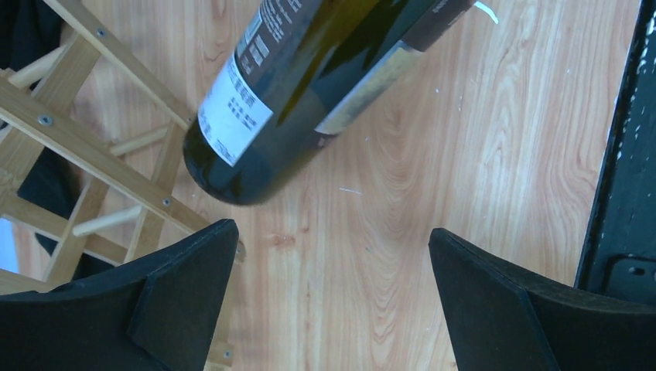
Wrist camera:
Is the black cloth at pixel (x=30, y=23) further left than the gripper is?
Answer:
yep
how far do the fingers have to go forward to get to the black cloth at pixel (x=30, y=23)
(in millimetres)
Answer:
about 276 mm
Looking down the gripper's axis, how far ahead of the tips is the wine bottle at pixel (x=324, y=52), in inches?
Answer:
about 2.2 in
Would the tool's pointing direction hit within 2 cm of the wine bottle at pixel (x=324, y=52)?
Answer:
nope
